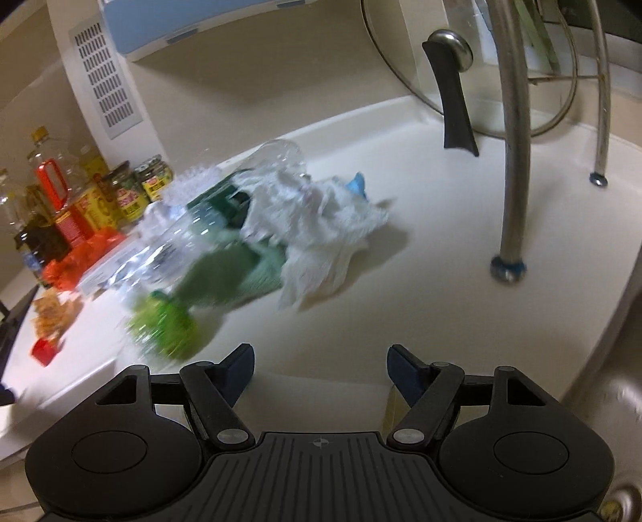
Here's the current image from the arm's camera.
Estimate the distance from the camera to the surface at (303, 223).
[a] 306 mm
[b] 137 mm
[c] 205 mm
[c] 205 mm
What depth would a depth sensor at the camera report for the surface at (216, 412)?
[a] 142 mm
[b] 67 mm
[b] 67 mm
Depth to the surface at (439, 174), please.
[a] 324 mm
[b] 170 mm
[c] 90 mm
[a] 324 mm
